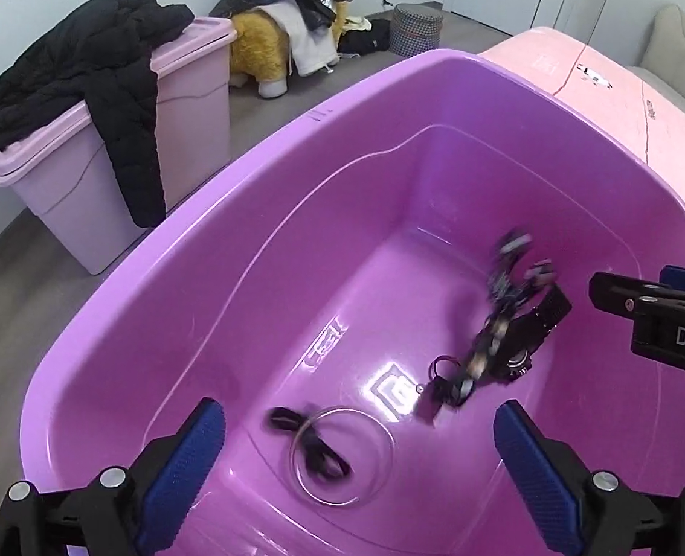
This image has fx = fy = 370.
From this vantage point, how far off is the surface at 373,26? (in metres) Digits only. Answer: 1.614
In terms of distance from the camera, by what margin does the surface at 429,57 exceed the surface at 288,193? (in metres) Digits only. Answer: 0.054
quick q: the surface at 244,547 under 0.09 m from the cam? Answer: no
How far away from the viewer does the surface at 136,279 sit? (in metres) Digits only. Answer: 0.109
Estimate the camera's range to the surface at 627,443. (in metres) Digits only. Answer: 0.153
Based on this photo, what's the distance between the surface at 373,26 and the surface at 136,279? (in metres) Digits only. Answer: 2.013
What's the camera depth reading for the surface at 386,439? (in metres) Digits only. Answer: 0.264
